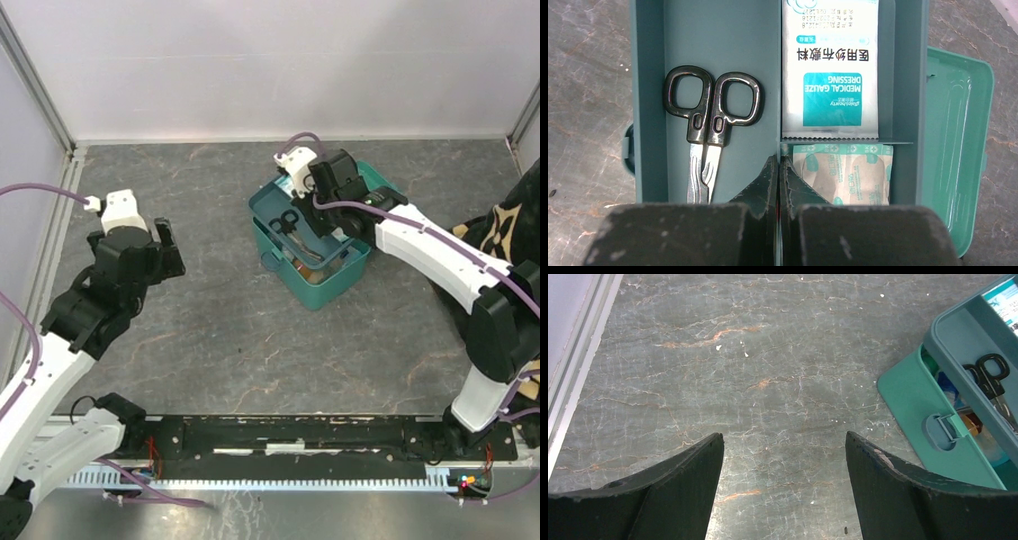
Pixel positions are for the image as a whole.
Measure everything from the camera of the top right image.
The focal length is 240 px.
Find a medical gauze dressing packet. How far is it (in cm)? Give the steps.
Pixel: (831, 72)
Opposite edges: (782, 69), (877, 69)
Apparent size = 877 - 782 = 95 px
True size ~ 5.7 cm
Distance from the camera = focal length * true size / apparent size = 240 * 5.7 / 95 = 14.4 cm
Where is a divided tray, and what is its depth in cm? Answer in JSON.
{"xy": [719, 33], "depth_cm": 14.6}
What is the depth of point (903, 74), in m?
0.139
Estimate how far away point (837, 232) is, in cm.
3.2
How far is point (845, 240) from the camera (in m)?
0.031
